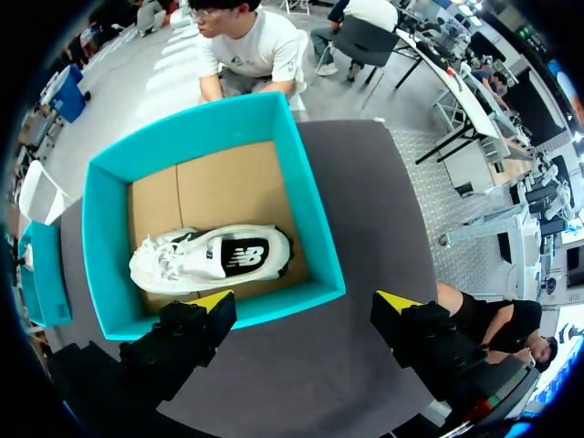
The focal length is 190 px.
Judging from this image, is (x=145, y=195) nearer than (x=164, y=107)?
Yes

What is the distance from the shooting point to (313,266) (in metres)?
0.302

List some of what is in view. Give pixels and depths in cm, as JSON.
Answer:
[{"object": "cardboard floor", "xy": [235, 193], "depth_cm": 33.6}]

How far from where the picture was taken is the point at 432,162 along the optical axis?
60.74 inches

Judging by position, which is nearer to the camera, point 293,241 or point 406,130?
point 293,241

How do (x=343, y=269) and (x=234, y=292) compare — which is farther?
(x=343, y=269)

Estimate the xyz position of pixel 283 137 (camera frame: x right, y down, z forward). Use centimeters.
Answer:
(-3.4, -13.8, 28.1)

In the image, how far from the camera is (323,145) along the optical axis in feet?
1.316

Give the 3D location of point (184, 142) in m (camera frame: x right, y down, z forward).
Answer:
(-0.212, -0.145, 0.270)

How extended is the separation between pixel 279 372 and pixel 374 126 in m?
0.625

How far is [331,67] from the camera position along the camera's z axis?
1.294 m

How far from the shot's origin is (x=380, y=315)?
0.099 m

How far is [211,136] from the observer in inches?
11.22

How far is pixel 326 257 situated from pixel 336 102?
1.636 metres

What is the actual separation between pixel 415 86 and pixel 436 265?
2.366m

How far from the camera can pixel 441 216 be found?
1.443m

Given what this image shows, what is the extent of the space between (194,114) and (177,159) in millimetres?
126

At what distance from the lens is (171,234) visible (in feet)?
0.864
